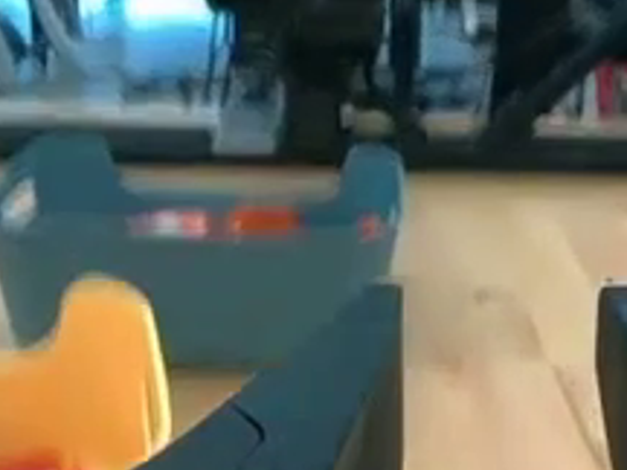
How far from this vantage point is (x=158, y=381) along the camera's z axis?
31.3cm

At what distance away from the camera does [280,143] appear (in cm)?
75.6

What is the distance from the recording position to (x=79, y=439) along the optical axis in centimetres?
39.1

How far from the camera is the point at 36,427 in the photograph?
39.1 centimetres

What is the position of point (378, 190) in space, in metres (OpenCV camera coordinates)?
(0.038, -0.026, 0.535)

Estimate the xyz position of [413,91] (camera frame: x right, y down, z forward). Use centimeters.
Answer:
(8.1, -11.5, 74.4)

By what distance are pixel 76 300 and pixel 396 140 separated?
422mm

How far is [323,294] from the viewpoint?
444 mm

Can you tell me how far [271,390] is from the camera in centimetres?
7.7

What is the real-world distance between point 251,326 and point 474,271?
0.179 metres

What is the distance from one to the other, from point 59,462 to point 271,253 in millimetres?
122

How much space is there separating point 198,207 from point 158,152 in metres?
0.199

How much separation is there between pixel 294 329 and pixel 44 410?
117 mm

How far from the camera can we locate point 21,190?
0.519 metres

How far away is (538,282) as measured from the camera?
0.562m

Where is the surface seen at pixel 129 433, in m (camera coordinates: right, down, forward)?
(-0.068, 0.074, 0.374)

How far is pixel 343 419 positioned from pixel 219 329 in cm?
38.8

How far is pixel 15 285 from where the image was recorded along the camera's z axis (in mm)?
454
